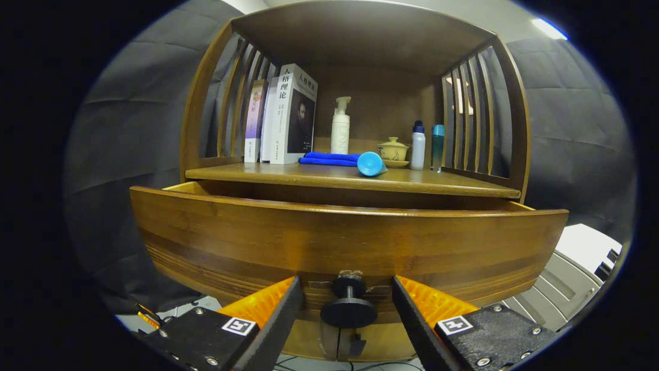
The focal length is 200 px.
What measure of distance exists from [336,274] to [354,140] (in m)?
0.478

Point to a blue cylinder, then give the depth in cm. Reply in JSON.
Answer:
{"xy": [371, 164], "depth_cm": 23.0}

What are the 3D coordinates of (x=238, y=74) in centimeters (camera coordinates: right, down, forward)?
(-21.3, -29.1, 34.3)

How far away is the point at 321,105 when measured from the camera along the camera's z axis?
548 mm

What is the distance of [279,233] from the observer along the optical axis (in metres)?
0.136

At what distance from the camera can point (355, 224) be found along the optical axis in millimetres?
129

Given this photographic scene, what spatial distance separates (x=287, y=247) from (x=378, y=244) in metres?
0.067

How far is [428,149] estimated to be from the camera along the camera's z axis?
0.514 metres

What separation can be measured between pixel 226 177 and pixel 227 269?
14.5 centimetres

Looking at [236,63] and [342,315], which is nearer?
[342,315]

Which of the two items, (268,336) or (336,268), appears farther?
(336,268)

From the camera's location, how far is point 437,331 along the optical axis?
5.5 centimetres

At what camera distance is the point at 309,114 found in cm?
48.4

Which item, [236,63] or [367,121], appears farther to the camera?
[367,121]

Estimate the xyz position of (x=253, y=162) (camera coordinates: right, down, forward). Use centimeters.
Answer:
(-17.5, -6.0, 42.5)

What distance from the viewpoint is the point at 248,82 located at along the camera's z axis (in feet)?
1.287

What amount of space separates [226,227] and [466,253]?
0.646 feet

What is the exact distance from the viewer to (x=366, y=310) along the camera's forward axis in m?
0.101
